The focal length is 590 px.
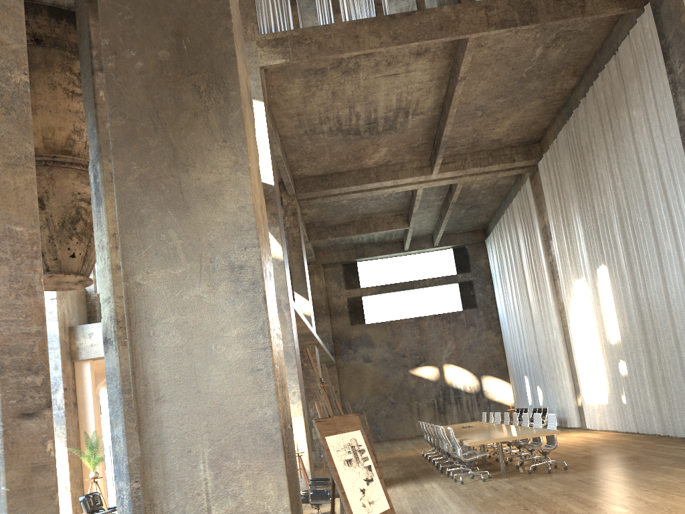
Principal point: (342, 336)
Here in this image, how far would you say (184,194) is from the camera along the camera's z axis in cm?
461

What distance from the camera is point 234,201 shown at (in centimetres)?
458

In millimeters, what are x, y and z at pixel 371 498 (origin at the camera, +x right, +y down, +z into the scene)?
(223, 1245, 4510)

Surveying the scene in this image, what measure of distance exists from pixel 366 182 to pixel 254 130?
47.7 ft

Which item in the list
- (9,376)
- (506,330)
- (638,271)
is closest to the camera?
(9,376)

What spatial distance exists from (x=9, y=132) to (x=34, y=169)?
28 cm

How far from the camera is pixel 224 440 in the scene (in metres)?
4.36

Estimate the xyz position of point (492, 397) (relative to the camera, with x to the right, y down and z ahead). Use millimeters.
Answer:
(7012, 2876, 27571)

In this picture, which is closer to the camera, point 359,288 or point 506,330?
point 506,330

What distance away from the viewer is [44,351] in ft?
12.9

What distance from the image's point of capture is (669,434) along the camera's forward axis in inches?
516

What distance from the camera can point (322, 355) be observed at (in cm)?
2259

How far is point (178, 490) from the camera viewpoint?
4331 millimetres

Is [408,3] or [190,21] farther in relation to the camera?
[408,3]

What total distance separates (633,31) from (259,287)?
1192 centimetres

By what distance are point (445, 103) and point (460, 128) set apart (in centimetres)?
208

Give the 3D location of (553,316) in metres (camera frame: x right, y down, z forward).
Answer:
(7.09, -0.66, 19.76)

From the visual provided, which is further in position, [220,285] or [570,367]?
[570,367]

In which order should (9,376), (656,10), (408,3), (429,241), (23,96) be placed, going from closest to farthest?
(9,376) < (23,96) < (656,10) < (408,3) < (429,241)

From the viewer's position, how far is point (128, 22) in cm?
481

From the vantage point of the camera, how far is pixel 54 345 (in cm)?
1157

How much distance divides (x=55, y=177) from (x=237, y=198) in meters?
3.51

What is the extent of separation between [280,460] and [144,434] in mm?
1044
